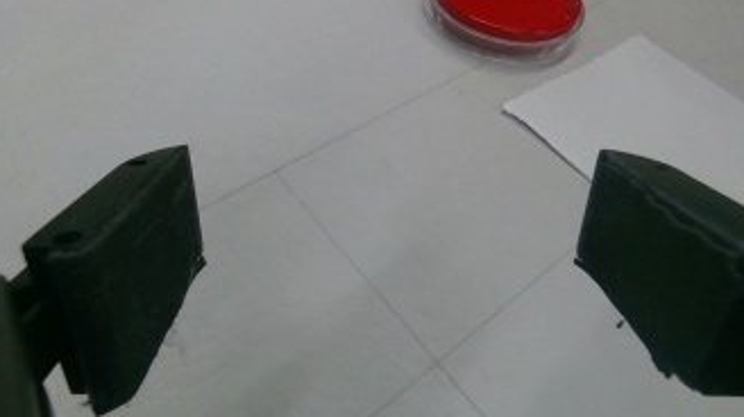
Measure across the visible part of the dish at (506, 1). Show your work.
Physical size ≈ 7.7 cm
Opposite edges: (432, 2), (581, 2)
Size in the image = 581 - 432 = 149 px
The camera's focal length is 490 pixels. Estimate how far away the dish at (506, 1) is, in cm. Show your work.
Depth = focal length * physical size / size in the image = 490 * 7.7 / 149 = 25.3 cm
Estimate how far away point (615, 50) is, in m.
0.252
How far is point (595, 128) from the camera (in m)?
0.219
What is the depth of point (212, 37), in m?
0.229
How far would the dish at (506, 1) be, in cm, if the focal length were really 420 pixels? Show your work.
Depth = focal length * physical size / size in the image = 420 * 7.7 / 149 = 21.7 cm
